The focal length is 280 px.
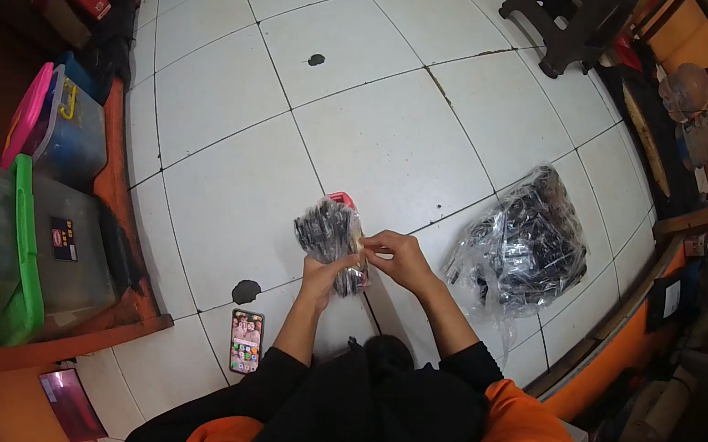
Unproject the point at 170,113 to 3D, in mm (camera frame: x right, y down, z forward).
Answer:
(-543, -316, 653)

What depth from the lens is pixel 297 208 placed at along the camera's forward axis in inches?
24.64

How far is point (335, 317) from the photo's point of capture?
595 mm

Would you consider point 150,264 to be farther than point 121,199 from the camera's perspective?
Yes

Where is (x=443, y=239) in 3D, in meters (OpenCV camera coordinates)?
(0.207, 0.044, 0.627)

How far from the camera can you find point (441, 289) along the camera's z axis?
41.2 cm

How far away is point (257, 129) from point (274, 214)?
234 millimetres

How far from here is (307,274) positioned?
460mm

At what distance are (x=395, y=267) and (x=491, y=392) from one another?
0.788 feet

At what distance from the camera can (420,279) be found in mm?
407

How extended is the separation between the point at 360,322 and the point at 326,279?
202 mm

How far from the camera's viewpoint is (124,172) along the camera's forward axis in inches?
22.17

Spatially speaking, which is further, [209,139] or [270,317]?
[209,139]

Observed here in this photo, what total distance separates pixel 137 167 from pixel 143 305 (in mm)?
411

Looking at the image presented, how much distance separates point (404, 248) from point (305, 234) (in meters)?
0.160

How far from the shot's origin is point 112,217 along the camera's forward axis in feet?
1.539

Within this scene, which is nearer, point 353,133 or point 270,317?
point 270,317

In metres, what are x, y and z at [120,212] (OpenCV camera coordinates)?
(-0.563, -0.009, 0.505)

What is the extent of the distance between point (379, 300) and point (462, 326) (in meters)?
0.249

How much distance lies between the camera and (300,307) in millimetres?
420

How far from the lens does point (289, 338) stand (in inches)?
14.96
